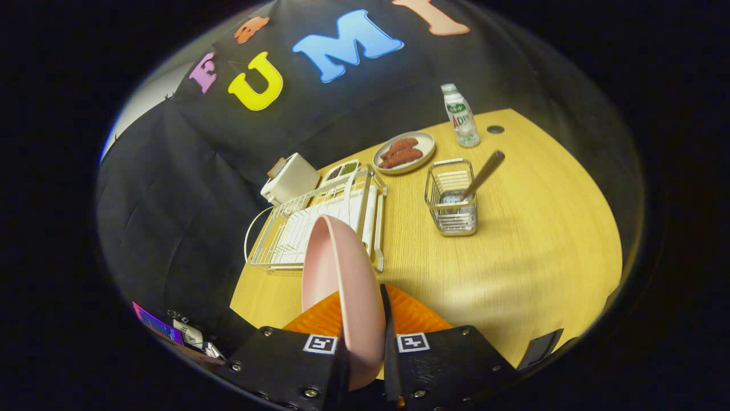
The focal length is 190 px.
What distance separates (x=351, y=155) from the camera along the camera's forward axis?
77.7 cm

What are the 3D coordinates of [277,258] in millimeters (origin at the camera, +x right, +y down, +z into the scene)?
(-299, 167, 534)

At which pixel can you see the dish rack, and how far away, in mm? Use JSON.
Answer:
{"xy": [295, 237], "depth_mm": 541}

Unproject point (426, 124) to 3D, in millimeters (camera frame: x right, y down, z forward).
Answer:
(214, -383, 613)

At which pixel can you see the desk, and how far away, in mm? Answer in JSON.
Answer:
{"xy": [513, 246], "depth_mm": 216}

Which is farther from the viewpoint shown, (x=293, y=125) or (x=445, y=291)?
(x=293, y=125)

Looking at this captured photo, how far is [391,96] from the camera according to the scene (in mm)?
539

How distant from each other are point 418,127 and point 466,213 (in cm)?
51.3

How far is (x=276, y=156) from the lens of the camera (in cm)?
81.5

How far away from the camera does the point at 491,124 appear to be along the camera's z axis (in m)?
0.457

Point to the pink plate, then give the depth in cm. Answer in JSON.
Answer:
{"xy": [343, 285], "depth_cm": 9.1}

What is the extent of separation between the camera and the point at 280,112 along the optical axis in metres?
0.622

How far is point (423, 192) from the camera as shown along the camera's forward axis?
1.351 ft

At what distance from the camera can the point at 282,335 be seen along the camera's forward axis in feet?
0.199

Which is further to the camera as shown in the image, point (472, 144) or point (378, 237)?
point (472, 144)

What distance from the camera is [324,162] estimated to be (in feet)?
2.721

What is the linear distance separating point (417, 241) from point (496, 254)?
14.4 cm

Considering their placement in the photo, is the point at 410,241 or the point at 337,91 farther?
the point at 337,91

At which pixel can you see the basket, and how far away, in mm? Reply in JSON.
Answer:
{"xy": [451, 196], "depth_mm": 325}

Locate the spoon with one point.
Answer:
[481, 174]

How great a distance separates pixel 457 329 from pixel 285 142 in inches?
36.39

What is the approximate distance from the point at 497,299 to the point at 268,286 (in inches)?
22.33
